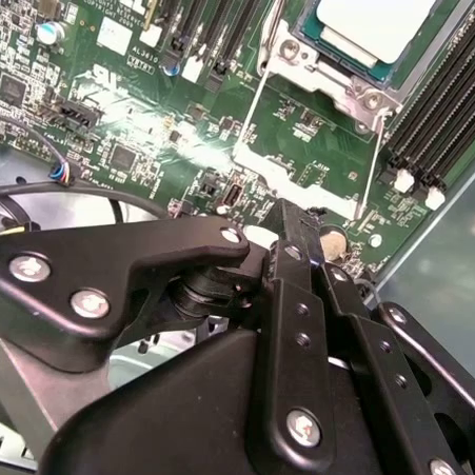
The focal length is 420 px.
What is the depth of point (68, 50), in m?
0.189
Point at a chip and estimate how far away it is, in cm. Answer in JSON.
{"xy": [12, 88], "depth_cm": 19.7}
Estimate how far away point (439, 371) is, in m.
0.104
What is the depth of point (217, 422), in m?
0.065
